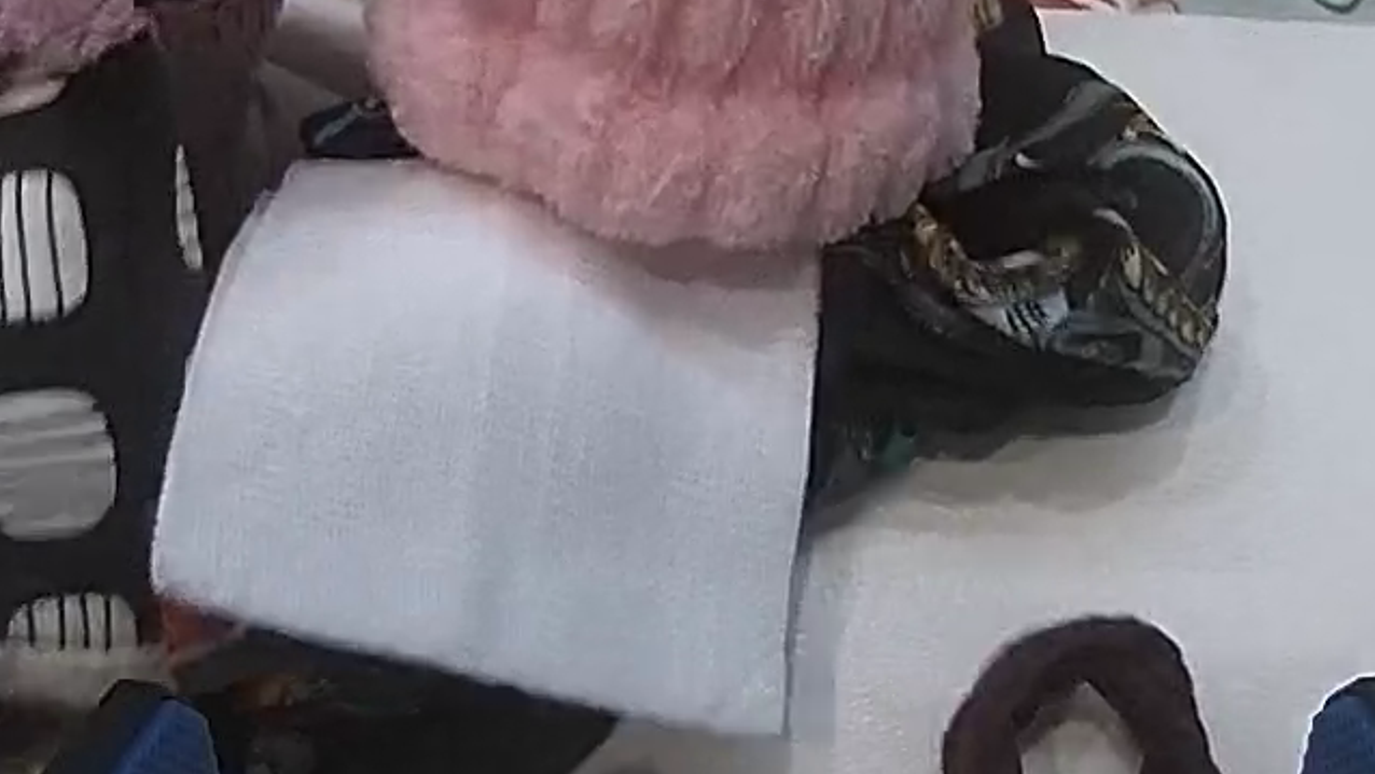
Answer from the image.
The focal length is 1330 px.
(1) What's the depth of the white cloth at (468, 436) in this frame? No need to be exact. Tell me briefly.
Solution: 16 cm or so.
(2) For a two-finger grasp, how wide is the white cloth at (468, 436)? No need to be exact. Answer in a sentence.
Solution: I'd estimate 8 cm.
